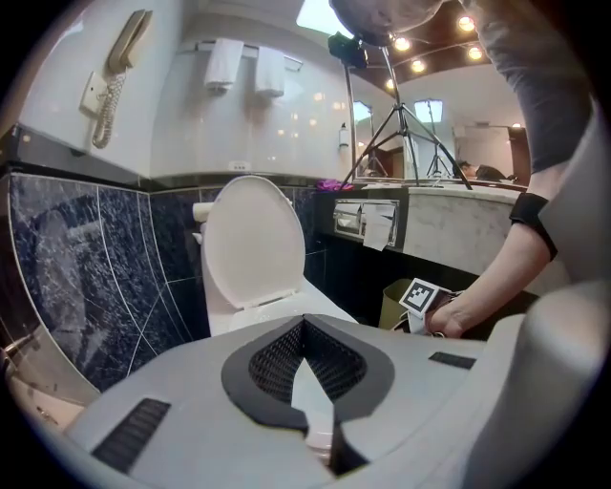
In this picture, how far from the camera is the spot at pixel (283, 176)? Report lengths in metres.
Estimated at 0.705 m.
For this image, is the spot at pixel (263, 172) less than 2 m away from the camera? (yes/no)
yes
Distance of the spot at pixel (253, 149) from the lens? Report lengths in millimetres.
The spot at pixel (253, 149) sits about 598 mm away.
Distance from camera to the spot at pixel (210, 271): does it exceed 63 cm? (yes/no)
no
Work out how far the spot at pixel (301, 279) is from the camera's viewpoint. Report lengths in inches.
22.0 in, roughly.
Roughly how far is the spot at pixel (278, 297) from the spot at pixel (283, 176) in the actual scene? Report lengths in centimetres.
Around 58.0 cm.
